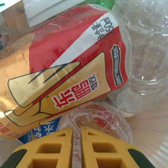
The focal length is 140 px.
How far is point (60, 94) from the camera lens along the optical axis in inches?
2.92

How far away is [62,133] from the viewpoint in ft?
0.265

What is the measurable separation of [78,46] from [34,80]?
27 mm

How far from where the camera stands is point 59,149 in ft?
0.229

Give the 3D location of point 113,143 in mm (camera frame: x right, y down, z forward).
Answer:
(15, 30, 70)

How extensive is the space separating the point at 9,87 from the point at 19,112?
0.048 ft

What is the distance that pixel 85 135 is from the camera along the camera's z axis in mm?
78

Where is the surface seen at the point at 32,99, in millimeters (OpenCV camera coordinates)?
(-27, 8, 69)

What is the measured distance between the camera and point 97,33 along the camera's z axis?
0.069 m

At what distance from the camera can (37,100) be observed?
0.071 metres

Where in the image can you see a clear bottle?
(93, 120)

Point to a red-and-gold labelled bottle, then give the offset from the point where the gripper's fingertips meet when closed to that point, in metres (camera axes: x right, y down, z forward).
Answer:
[51,77], offset (-0.011, -0.037, -0.026)

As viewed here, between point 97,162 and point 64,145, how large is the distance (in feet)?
0.059

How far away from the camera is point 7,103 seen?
0.222ft

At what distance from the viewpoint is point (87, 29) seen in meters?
0.068
